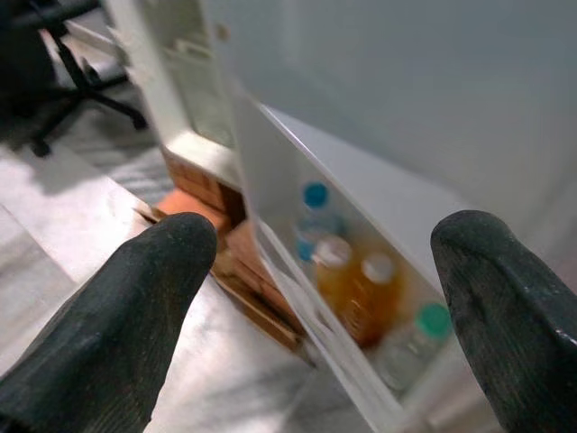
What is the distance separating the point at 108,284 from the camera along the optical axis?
6.3 centimetres

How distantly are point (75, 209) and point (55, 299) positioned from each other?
31.1 centimetres

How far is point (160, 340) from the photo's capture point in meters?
0.072

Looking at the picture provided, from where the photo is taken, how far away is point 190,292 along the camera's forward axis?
89mm

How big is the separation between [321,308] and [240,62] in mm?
306

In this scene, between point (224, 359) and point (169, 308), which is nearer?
point (169, 308)

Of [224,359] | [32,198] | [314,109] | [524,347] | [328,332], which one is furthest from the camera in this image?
[32,198]

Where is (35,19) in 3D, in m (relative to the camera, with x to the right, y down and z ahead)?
(-0.689, -0.531, 0.981)

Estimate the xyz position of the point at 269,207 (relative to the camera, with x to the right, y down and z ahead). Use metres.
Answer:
(-0.029, -0.009, 0.558)

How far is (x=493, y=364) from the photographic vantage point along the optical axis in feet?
0.240

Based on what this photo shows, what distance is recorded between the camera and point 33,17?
97.8cm

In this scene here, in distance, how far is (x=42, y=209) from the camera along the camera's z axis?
3.753ft

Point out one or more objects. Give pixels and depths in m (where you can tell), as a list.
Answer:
- fridge door (378, 134)
- door shelf (297, 271): 0.496 m

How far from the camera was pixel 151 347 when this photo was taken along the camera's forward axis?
0.068m

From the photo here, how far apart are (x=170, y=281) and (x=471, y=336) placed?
68mm

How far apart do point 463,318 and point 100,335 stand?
0.254ft

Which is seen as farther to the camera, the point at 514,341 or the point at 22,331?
the point at 22,331

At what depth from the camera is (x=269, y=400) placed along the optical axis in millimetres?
765
